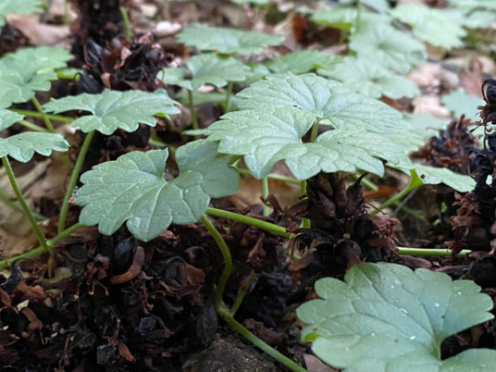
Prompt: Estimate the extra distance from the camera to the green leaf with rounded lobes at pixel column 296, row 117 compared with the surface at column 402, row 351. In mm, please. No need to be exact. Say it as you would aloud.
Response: twenty-eight millimetres

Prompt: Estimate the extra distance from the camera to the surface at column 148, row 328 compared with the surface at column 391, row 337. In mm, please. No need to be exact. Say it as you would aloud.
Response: thirty-two millimetres

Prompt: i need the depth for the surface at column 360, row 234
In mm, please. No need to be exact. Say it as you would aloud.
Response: one hundred forty-four millimetres

